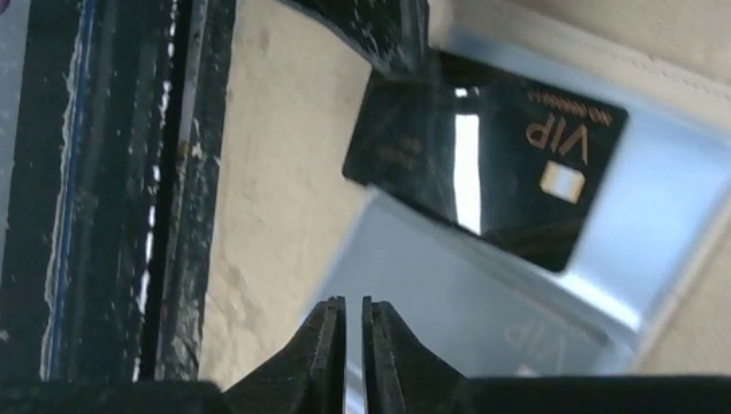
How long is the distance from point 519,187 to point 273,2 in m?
0.131

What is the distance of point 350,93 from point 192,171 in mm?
90

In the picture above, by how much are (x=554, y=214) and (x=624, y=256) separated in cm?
2.4

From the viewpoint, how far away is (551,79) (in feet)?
0.614

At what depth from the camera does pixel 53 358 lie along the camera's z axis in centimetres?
30.5

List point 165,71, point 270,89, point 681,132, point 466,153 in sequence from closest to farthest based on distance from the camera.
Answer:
point 681,132
point 466,153
point 270,89
point 165,71

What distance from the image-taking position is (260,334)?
24.7 cm

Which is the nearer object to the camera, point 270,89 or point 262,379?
point 262,379

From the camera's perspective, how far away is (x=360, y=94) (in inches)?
8.74

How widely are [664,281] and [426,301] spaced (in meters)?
0.075

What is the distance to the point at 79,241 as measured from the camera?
0.296 meters

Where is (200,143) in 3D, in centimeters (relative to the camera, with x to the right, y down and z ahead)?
(-7.5, -2.9, 26.5)

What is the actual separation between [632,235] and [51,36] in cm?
29.6

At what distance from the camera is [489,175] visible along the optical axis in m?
0.195

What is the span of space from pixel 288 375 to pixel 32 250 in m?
0.276

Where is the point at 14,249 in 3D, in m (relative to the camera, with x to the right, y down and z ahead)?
(-0.194, 0.023, 0.320)

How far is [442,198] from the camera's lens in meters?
0.203

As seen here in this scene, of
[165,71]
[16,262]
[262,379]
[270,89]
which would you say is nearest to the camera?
[262,379]

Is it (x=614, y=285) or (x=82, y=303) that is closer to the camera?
(x=614, y=285)

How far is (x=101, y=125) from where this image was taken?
0.288 meters

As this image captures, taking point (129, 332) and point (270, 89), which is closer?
point (270, 89)

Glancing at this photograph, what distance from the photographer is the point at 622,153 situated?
176 millimetres

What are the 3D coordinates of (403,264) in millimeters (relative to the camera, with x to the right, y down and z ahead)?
(14, 20, 210)
